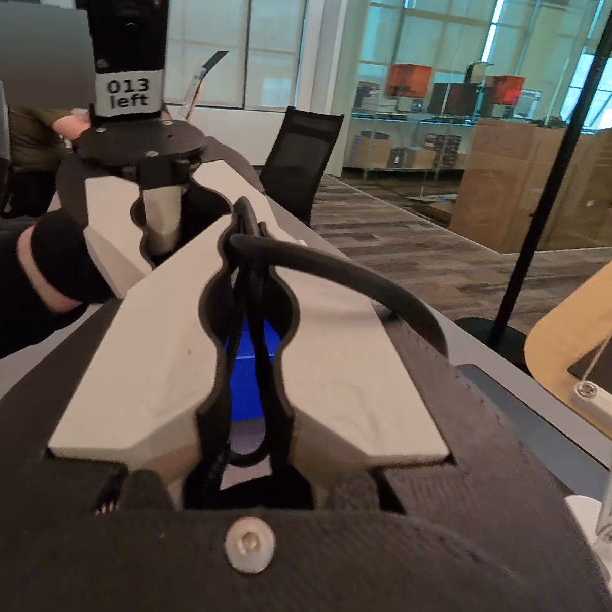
In terms of depth, which comes first from the camera: the black stand pole at (583, 94) or the surface at (430, 599)?
Options: the black stand pole at (583, 94) | the surface at (430, 599)
the surface at (430, 599)
Please identify which of the surface at (348, 14) and the surface at (435, 254) is nearest the camera.
Options: the surface at (435, 254) | the surface at (348, 14)
the surface at (435, 254)
Checking: how far is the surface at (41, 180) from my camera right now?
Options: 13.1 ft | 9.0 ft | 6.1 ft | 4.2 ft
6.1 ft
the depth at the surface at (551, 236)?
Options: 107.2 ft | 11.7 ft | 24.5 ft | 51.3 ft
11.7 ft
please estimate depth for the surface at (194, 1)
Options: 3.0 ft | 13.4 ft | 5.0 ft | 8.1 ft
13.4 ft
Does the gap between the lens and the surface at (524, 79) exceed 10 ft?
Options: No | Yes
Yes
